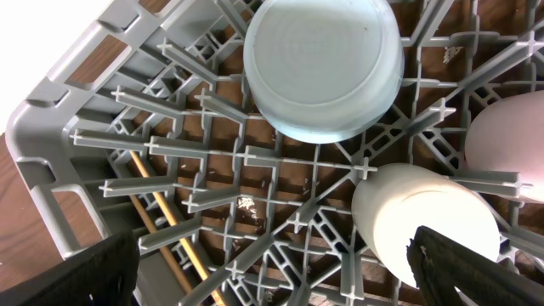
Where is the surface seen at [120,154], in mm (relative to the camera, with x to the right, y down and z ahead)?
(-164, 3, 302)

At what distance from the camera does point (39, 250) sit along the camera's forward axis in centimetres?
34.9

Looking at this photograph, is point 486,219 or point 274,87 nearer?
point 486,219

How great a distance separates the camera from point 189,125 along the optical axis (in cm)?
29.5

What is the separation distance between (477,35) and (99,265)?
27.0 centimetres

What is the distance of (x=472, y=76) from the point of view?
0.633ft

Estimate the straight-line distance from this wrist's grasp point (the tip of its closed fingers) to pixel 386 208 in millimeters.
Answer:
78

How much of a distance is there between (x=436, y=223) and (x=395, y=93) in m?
0.090

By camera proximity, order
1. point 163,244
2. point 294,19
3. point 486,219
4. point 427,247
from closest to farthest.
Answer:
point 427,247
point 486,219
point 294,19
point 163,244

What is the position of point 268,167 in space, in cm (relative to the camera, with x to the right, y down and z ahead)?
(-0.1, 1.5, 26.5)

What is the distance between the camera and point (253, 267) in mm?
254

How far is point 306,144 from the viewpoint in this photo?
0.253 meters

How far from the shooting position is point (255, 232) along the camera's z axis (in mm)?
270

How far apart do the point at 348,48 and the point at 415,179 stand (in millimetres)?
84

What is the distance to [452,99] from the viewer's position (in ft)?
0.715

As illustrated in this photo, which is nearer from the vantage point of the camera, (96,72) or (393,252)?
(393,252)

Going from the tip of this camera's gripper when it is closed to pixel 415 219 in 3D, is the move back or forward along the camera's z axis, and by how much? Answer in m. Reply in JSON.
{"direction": "forward", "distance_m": 0.041}

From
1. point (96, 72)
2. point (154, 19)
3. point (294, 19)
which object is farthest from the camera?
point (96, 72)

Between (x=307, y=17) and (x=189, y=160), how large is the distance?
18.8 cm

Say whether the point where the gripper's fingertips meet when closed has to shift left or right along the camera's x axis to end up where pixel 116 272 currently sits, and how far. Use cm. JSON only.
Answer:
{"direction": "left", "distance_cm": 4.6}

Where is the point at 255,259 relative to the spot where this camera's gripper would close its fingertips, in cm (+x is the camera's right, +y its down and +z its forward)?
(-1.0, 4.5, 10.8)

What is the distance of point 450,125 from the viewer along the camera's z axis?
8.56 inches

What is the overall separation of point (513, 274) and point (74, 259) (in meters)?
0.107

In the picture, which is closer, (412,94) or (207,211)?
(412,94)

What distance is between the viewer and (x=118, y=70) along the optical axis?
0.262 metres

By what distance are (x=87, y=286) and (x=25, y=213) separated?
0.400 m

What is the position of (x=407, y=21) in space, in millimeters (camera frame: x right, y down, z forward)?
(122, -115, 241)
